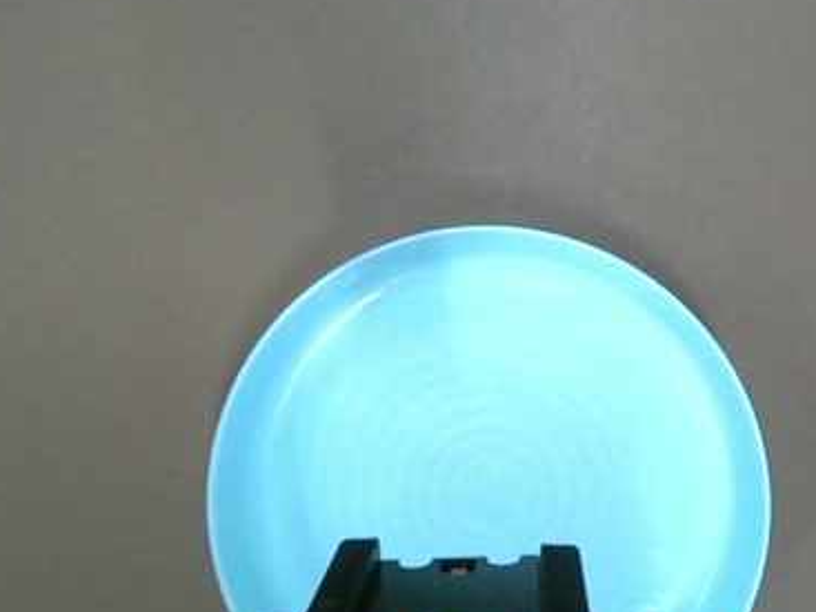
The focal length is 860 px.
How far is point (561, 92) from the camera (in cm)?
29.7
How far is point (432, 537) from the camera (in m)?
0.298
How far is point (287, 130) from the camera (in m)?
0.299
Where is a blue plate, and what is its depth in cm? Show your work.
Position in the image: (488, 392)
Edge pixels: (226, 407), (764, 476)
Apparent span = sqrt((764 - 226)^2 + (476 - 407)^2) = 542 px
True span ≈ 17.9 cm
Distance from the camera = focal length * true span / apparent span = 860 * 17.9 / 542 = 28.4 cm
